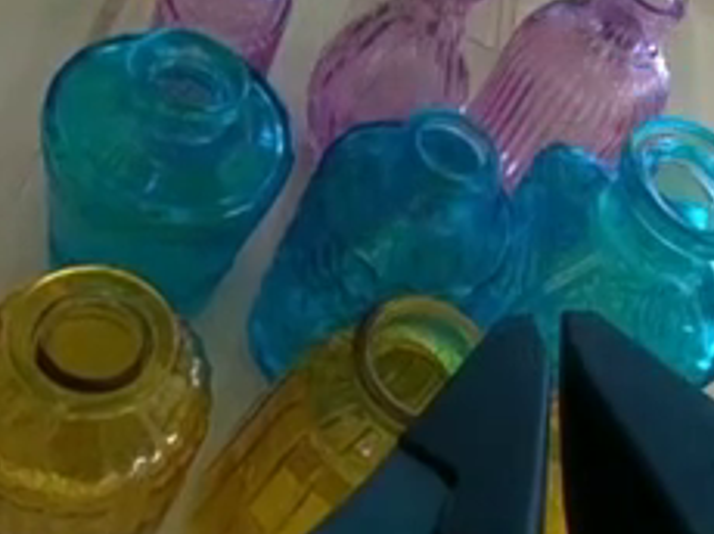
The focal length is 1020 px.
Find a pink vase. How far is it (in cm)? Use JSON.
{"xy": [389, 72], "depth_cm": 36.2}
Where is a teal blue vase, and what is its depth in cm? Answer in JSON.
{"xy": [637, 228], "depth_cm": 27.4}
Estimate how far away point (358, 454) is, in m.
0.230
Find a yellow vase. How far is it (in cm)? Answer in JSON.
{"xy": [72, 402], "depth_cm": 21.3}
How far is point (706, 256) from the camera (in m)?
0.274
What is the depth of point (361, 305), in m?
0.292
